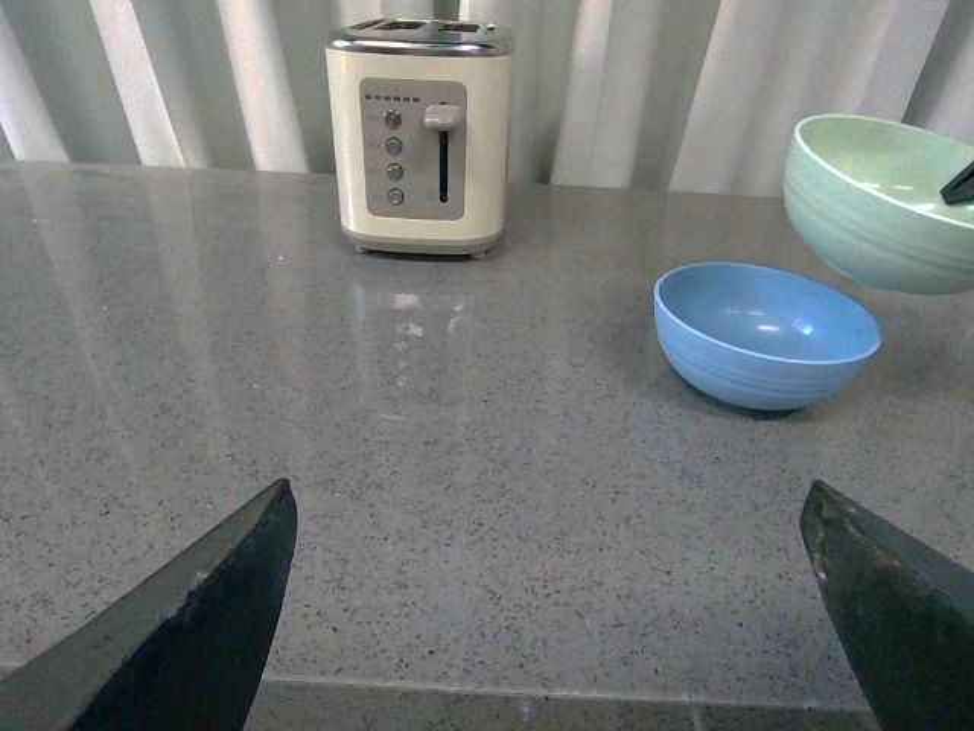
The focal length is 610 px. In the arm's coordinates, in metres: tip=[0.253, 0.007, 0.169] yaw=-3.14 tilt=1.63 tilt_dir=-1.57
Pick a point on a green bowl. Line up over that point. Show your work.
Green bowl: at (880, 198)
Going straight down, the gripper lands: below the picture
Offset right in the picture ≈ 0.187 m
Offset up in the picture ≈ 0.226 m
Picture right, in the arm's axes = (cos(yaw), sin(yaw)) = (cos(-3.14), sin(-3.14)) = (-1.000, -0.002)
Picture up, in the arm's axes = (-sin(yaw), cos(yaw)) = (0.002, -1.000)
Move = offset right × picture right + offset up × picture up = 0.187 × (-1.000, -0.002) + 0.226 × (0.002, -1.000) = (-0.187, -0.226) m
New position = tip + move = (0.253, 0.007) + (-0.187, -0.226) = (0.066, -0.219) m
Distance to move = √((-0.187)² + (-0.226)²) = 0.293 m
Lined up already (within 0.02 m)? 0.293 ≥ 0.02, so no
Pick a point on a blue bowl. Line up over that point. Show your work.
Blue bowl: at (766, 334)
Going straight down, the gripper lands: below the picture
Offset right in the picture ≈ 0.194 m
Offset up in the picture ≈ 0.317 m
Picture right, in the arm's axes = (cos(yaw), sin(yaw)) = (cos(-3.14), sin(-3.14)) = (-1.000, -0.002)
Picture up, in the arm's axes = (-sin(yaw), cos(yaw)) = (0.002, -1.000)
Move = offset right × picture right + offset up × picture up = 0.194 × (-1.000, -0.002) + 0.317 × (0.002, -1.000) = (-0.193, -0.317) m
New position = tip + move = (0.253, 0.007) + (-0.193, -0.317) = (0.060, -0.310) m
Distance to move = √((-0.193)² + (-0.317)²) = 0.371 m
Lined up already (within 0.02 m)? 0.371 ≥ 0.02, so no
